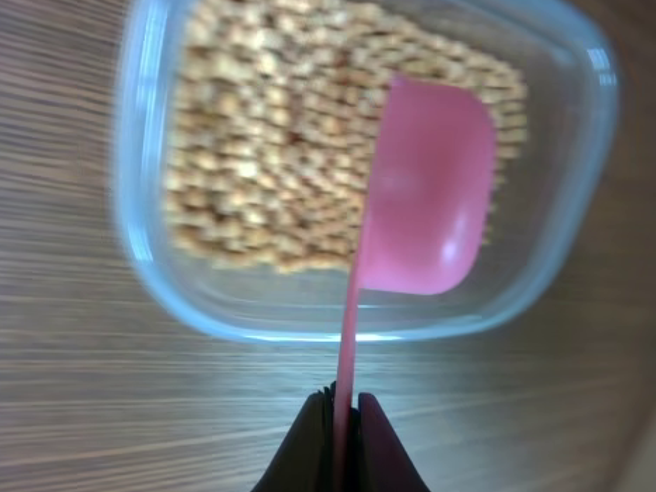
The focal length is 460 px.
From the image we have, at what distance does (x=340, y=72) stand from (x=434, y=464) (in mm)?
293

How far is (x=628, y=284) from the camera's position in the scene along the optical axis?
0.353 metres

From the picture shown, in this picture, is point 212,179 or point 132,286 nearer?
point 212,179

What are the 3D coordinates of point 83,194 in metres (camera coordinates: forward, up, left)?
(0.168, 0.019, 0.089)

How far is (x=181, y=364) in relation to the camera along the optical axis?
0.211m

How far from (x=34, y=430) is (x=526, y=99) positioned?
250 mm

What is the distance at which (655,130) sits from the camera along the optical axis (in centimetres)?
29.5

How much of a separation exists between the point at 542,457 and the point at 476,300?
0.219m

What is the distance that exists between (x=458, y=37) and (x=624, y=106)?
17.5cm

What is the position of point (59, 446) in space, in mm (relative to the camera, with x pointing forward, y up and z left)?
(200, -87, 117)

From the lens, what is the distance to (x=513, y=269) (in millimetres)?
287

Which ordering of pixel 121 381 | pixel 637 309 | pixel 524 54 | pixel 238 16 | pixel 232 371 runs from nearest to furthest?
pixel 238 16, pixel 524 54, pixel 121 381, pixel 232 371, pixel 637 309

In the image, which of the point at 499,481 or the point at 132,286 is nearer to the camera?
the point at 132,286

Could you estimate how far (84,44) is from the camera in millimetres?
152

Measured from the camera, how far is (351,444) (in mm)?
78

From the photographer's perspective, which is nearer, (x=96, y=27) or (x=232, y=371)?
(x=96, y=27)

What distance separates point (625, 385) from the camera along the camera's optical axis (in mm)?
419

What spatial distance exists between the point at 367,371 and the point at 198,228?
0.553ft

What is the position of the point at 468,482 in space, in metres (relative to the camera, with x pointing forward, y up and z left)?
(0.359, -0.190, -0.113)

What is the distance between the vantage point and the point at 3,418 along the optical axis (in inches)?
7.32

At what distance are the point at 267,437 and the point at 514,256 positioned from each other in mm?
183

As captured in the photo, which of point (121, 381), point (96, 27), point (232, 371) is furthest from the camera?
point (232, 371)

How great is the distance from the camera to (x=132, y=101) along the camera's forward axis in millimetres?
101
